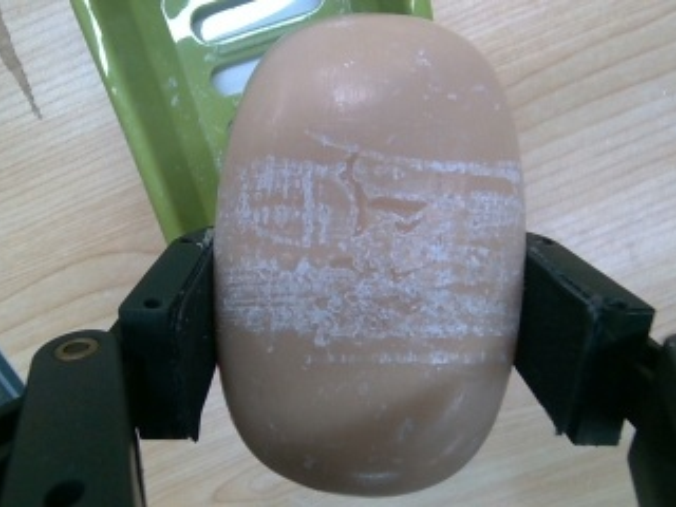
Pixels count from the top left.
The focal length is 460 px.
whats closer to the camera the surface at x=320, y=474 or the green slotted dish at x=142, y=117
The surface at x=320, y=474, I think.
please estimate depth for the surface at x=13, y=81
In cm, please. A rough figure will do.
Approximately 16 cm.
Could you work out the distance between the green slotted dish at x=142, y=117 and the surface at x=489, y=408? In cm, please. A rough figure will do.
~12 cm
What's the camera's distance to the surface at x=326, y=77? In cm, please. A rough figure will do.
7 cm or so.
Relative to the camera, is the surface at x=643, y=250 farther off than the surface at x=489, y=408?
yes
How much farther from the camera is the surface at x=573, y=214 than the surface at x=248, y=199? In cm, please. A rough figure will do.
The surface at x=573, y=214 sits 11 cm further back.
From the surface at x=326, y=77, how far is the surface at x=248, y=199? In cm, please. A rough figure will do.
I'd say 2 cm.
